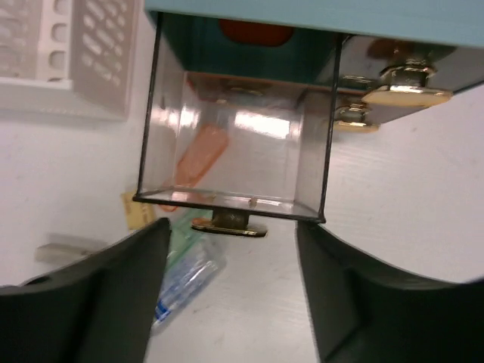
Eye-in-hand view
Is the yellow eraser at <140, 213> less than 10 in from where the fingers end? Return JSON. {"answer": true}
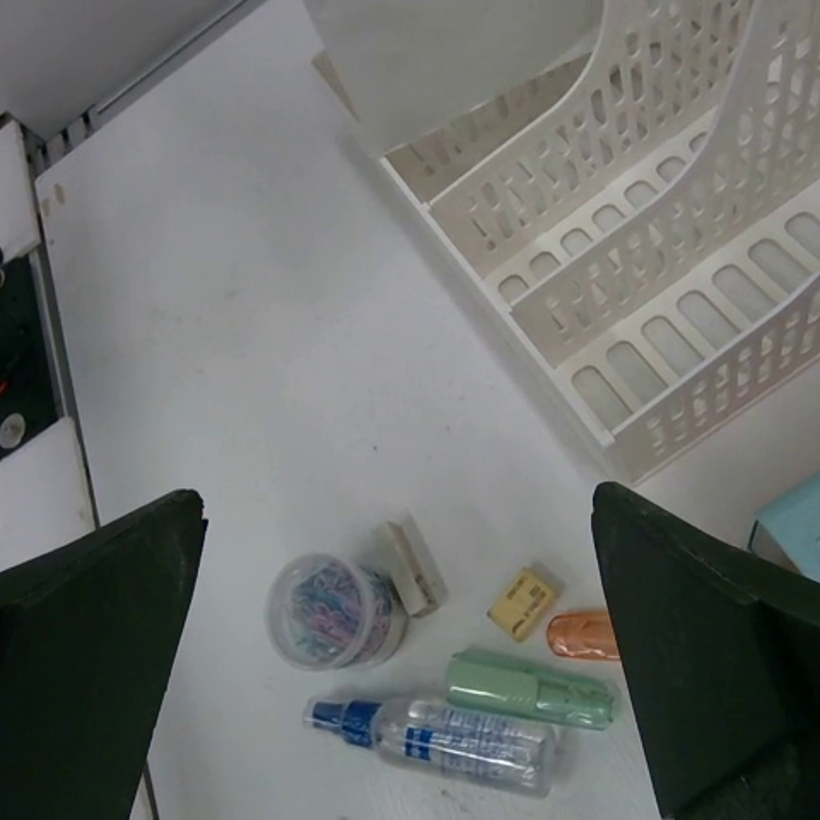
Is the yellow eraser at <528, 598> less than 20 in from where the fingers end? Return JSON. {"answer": true}
